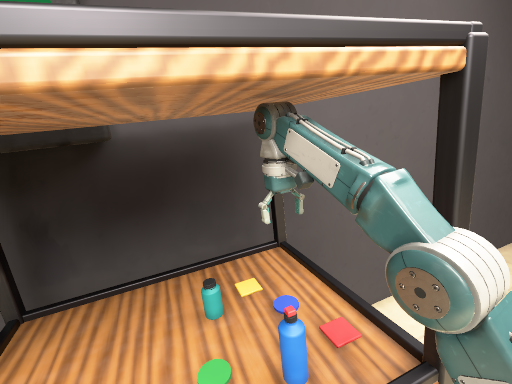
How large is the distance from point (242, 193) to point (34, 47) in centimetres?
129.4

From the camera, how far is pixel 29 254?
1196 millimetres

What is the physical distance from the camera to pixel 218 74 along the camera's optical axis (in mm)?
311

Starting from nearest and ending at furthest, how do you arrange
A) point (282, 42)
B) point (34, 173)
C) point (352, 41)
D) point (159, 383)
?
point (282, 42)
point (352, 41)
point (159, 383)
point (34, 173)

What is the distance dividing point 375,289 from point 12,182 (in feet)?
7.750

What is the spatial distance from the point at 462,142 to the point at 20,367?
1302 mm

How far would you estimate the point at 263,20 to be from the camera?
0.320m

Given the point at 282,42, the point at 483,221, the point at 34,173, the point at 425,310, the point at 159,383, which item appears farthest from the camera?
the point at 483,221

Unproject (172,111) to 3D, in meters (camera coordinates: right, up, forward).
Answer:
(-0.215, 0.207, 0.689)

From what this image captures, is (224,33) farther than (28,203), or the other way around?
(28,203)

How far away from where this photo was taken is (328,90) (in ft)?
1.896

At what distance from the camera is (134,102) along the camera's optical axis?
0.412 meters

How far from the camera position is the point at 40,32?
24.5 centimetres

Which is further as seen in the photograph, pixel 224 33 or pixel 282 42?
pixel 282 42

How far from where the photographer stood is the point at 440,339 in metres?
0.299

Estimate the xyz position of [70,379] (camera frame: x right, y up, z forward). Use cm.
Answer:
(-52.2, -52.7, 75.4)

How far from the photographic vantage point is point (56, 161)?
1.168m

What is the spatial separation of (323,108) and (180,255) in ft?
3.930

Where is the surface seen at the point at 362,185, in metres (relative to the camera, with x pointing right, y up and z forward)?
(0.135, 0.008, 0.341)

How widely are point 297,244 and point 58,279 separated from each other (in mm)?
1299

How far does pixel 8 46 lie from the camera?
0.246 m

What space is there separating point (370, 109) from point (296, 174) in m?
1.549
